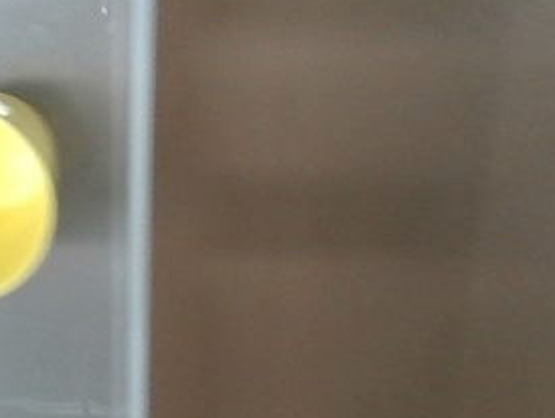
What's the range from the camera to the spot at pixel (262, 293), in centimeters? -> 38.3cm
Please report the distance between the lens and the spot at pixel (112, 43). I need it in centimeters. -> 33.9cm
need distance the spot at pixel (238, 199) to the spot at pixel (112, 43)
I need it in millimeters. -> 91mm
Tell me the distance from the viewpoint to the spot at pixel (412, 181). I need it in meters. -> 0.376m
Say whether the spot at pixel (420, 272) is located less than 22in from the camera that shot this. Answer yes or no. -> yes
